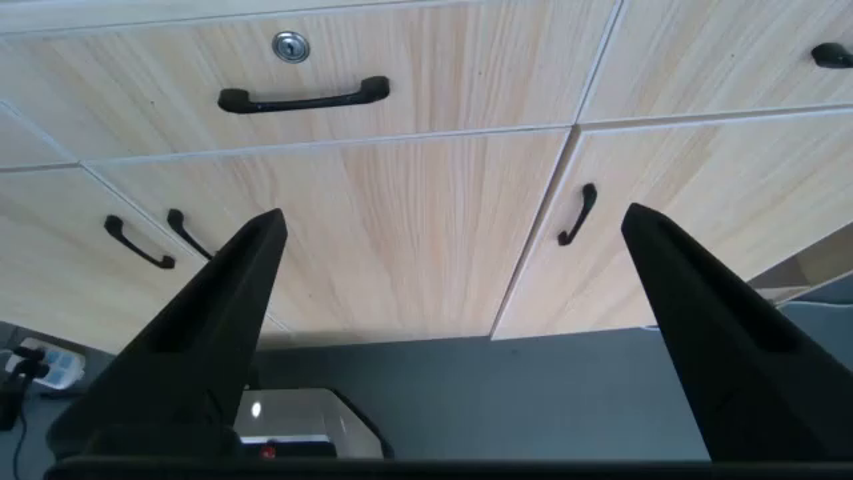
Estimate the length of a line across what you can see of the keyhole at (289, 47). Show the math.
True size ~ 2.5 cm
Opposite edges: (272, 47), (309, 47)
Apparent size = 309 - 272 = 37 px
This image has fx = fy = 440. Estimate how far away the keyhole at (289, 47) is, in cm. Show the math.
Distance from the camera = focal length * true size / apparent size = 440 * 2.5 / 37 = 29.7 cm
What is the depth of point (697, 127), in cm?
45.4
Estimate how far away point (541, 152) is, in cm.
45.8
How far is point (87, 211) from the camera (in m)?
0.471
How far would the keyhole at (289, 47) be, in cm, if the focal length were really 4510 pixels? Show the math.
Distance from the camera = focal length * true size / apparent size = 4510 * 2.5 / 37 = 304.7 cm
